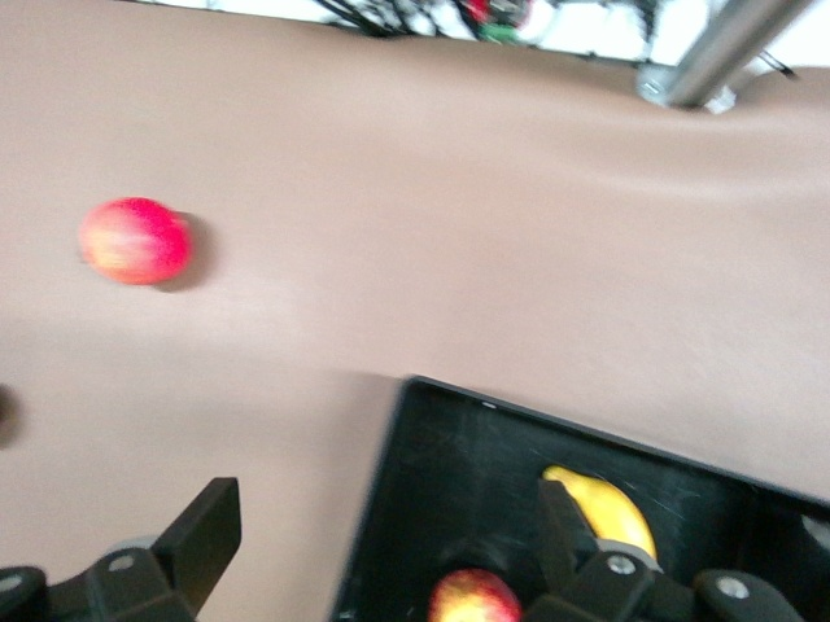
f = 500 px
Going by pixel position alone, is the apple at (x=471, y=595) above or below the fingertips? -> Below.
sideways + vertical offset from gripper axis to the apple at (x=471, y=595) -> Right 4.9 cm and down 16.2 cm.
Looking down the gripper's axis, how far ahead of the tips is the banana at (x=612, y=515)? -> 21.7 cm.
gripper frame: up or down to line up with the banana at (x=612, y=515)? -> Down.
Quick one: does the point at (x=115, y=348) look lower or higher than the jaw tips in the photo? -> Higher.
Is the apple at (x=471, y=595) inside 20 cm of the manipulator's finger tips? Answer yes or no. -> No.
